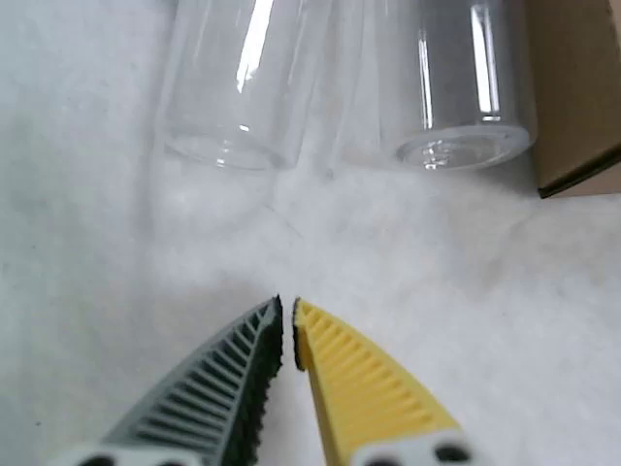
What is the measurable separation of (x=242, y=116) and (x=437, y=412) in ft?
0.399

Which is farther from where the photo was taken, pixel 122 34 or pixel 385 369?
pixel 122 34

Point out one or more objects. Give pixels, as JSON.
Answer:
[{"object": "box", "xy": [572, 97]}]

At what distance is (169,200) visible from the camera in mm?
167

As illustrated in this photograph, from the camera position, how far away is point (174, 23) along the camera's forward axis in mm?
178

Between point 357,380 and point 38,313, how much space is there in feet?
0.436

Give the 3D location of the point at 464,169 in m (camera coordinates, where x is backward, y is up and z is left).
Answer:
(-0.168, 0.025, -0.058)

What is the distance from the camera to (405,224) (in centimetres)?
16.5

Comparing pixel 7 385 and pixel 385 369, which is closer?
pixel 385 369

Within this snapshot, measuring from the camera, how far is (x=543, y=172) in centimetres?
16.2

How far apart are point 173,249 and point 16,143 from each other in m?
0.076

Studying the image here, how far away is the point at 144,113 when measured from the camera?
173mm

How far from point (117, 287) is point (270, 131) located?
0.263 feet

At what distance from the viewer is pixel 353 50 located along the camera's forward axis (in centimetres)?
17.3

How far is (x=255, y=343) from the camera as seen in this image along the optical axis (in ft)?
0.364

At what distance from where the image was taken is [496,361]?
6.16 inches

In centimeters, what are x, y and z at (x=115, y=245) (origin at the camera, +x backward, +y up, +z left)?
(-16.2, -0.4, 7.2)
